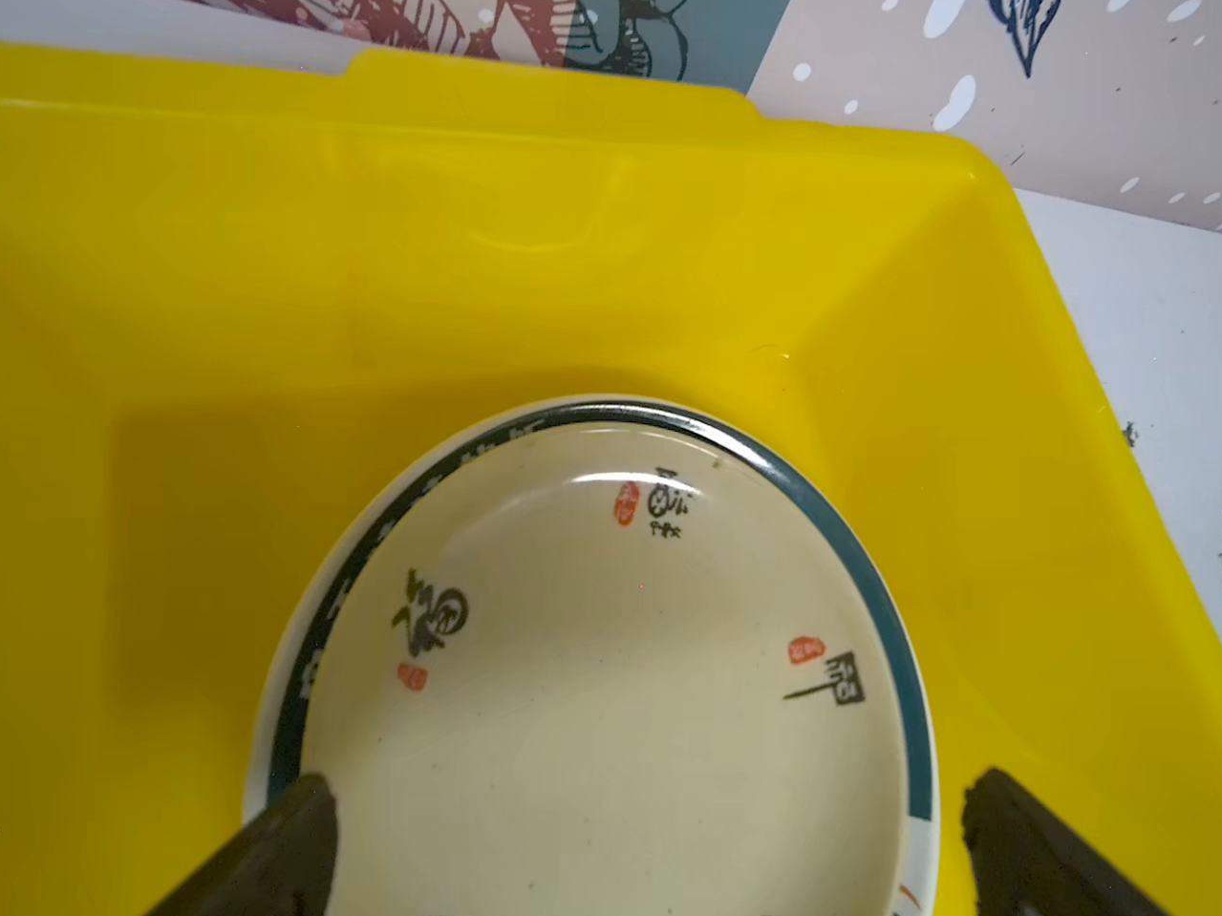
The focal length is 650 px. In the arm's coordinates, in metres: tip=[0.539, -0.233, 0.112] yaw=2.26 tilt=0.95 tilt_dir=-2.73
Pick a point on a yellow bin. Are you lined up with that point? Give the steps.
Yellow bin: at (127, 303)
Going straight down, the gripper lands at: (532, 789)
Offset right in the image ≈ -0.098 m
Offset up in the image ≈ 0.087 m
Image right, in the arm's axes = (cos(yaw), sin(yaw)) = (cos(2.26), sin(2.26)) = (-0.636, 0.772)
Image up, in the arm's axes = (-sin(yaw), cos(yaw)) = (-0.772, -0.636)
Move = offset right × image right + offset up × image up = -0.098 × (-0.636, 0.772) + 0.087 × (-0.772, -0.636) = (-0.005, -0.131) m
Goal = tip + move = (0.539, -0.233) + (-0.005, -0.131) = (0.534, -0.364) m
Length of the move = √((-0.005)² + (-0.131)²) = 0.131 m
Lined up (within 0.02 m)? 0.131 ≥ 0.02, so no
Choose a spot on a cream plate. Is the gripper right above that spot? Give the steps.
Cream plate: at (591, 690)
Going straight down, the gripper lands at: (532, 789)
Offset right in the image ≈ 0.014 m
Offset up in the image ≈ 0.022 m
Image right, in the arm's axes = (cos(yaw), sin(yaw)) = (cos(2.26), sin(2.26)) = (-0.636, 0.772)
Image up, in the arm's axes = (-sin(yaw), cos(yaw)) = (-0.772, -0.636)
Move = offset right × image right + offset up × image up = 0.014 × (-0.636, 0.772) + 0.022 × (-0.772, -0.636) = (-0.026, -0.003) m
Goal = tip + move = (0.539, -0.233) + (-0.026, -0.003) = (0.513, -0.236) m
Length of the move = √((-0.026)² + (-0.003)²) = 0.026 m
Lined up (within 0.02 m)? 0.026 ≥ 0.02, so no
